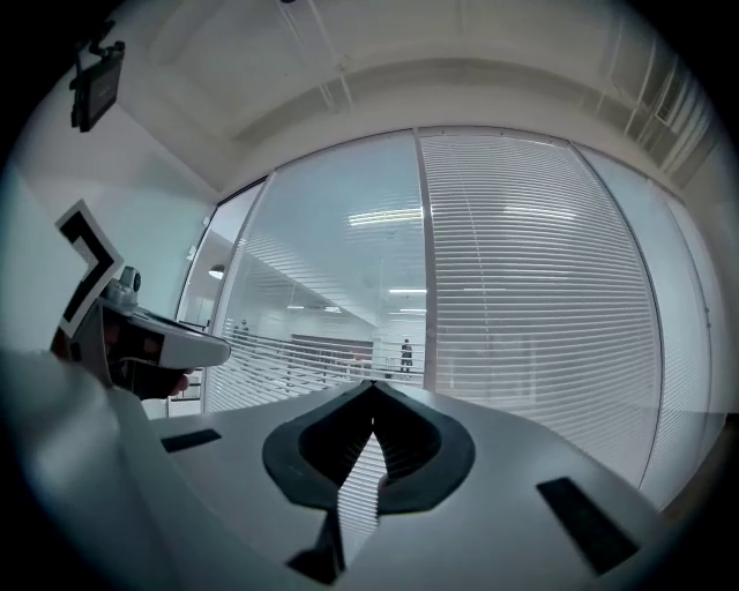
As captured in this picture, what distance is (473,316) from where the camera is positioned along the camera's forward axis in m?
0.451

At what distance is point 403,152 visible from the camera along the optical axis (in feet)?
2.514

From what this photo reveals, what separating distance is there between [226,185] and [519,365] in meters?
2.686

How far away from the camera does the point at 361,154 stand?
854 millimetres

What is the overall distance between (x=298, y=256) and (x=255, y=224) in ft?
1.652

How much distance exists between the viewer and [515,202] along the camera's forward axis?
1.703ft

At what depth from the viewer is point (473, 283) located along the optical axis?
0.480 metres

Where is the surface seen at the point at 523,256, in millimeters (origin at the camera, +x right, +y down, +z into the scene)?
(500, -119, 456)

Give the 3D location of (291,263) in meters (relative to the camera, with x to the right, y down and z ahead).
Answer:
(-0.341, -0.128, 0.712)

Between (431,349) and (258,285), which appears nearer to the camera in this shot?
(431,349)

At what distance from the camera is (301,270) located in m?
0.682

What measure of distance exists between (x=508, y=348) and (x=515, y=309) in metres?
0.113

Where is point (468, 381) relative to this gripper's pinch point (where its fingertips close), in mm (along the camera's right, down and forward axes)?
(268, 183, 296)

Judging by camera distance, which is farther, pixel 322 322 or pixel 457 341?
pixel 322 322

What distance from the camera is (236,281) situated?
0.800m

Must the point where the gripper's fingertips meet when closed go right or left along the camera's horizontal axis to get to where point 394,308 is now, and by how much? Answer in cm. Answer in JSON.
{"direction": "right", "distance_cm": 8.0}

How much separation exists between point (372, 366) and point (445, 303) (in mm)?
282

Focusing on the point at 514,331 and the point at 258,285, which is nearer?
the point at 514,331

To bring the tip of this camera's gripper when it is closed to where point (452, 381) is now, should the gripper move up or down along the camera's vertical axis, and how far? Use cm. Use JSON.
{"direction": "down", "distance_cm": 18.4}

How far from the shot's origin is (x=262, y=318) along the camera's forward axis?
66.6cm

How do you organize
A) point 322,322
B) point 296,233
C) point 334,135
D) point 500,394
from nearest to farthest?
point 500,394, point 322,322, point 296,233, point 334,135

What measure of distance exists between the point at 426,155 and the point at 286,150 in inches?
49.24

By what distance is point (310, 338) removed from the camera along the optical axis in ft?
1.890

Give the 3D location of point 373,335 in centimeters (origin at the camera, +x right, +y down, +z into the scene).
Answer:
(0.9, 12.8, 52.1)

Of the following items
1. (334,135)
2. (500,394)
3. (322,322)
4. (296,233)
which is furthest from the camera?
(334,135)

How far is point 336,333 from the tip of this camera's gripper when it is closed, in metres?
0.467

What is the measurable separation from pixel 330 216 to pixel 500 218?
2.259ft
